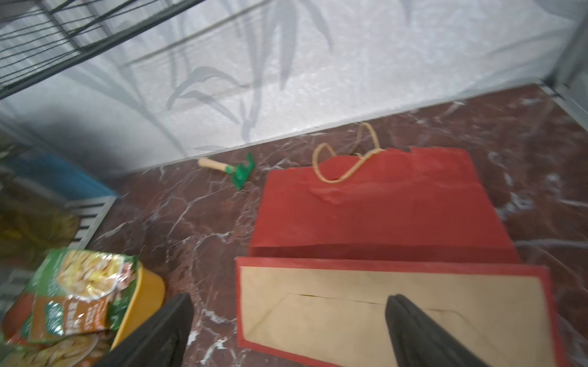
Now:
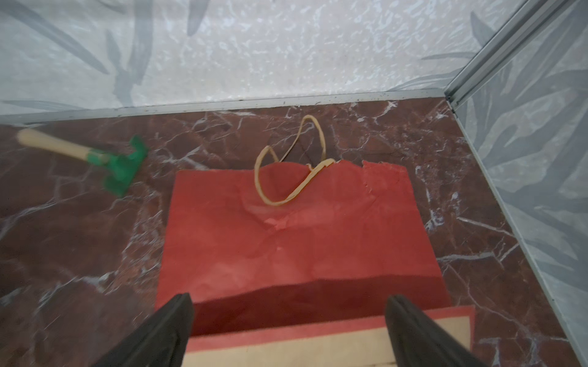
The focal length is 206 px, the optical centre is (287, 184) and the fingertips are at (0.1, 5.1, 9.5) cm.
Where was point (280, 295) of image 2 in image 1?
[334, 251]
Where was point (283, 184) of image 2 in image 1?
[338, 170]
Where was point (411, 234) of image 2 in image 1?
[472, 209]
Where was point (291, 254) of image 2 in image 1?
[344, 221]
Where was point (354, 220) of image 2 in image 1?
[404, 197]
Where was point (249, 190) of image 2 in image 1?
[313, 178]
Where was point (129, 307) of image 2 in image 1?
[237, 252]
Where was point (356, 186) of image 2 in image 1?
[406, 168]
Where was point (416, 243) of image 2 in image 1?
[478, 217]
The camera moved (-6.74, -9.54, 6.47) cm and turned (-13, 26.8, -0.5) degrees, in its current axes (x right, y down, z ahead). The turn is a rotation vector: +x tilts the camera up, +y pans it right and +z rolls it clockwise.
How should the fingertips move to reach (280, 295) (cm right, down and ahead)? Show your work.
In image 1: (334, 251)
Lens distortion: small
Without the rotation = (334, 251) rotated by (13, -26.8, 0.5) degrees = (235, 201)
Shift in y = 201 - 295 = -94 px
Pixels from centre = 201 - 184 = 17 px
Depth = (focal length · move down - pixels from centre · move ahead) / shift = (206 · (-9.54) - 17 · 6.47) / (-94) = (-1965.24 - 109.99) / (-94) = -2075.23 / (-94) = 22.1 cm
Right of the camera ≈ -0.8 cm
Down from the camera ≈ 11.1 cm
From the fingertips = (right, down, depth) - fingertips = (-0.8, 11.1, 22.1) - (0.1, 5.1, 9.5) = (-0.9, 6.0, 12.6) cm
Between the fingers? no
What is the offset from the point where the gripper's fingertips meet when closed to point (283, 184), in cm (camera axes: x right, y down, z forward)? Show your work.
In image 1: (338, 170)
Lens distortion: small
Without the rotation = (338, 170) rotated by (13, -26.8, 0.5) degrees = (240, 121)
Shift in y = 121 - 184 = -63 px
Pixels from centre = 121 - 184 = -63 px
Depth = (focal length · move down - pixels from centre · move ahead) / shift = (206 · (-9.54) - (-63) · 6.47) / (-63) = (-1965.24 - (-407.61)) / (-63) = -1557.63 / (-63) = 24.7 cm
Right of the camera = (x - centre x) · depth / focal length = (283 - 287) · 24.7 / 206 = -0.5 cm
Down from the camera = (y - centre y) · depth / focal length = (184 - 184) · 24.7 / 206 = 0.0 cm
From the fingertips = (right, down, depth) - fingertips = (-0.5, 0.0, 24.7) - (0.1, 5.1, 9.5) = (-0.6, -5.1, 15.2) cm
Between the fingers? no
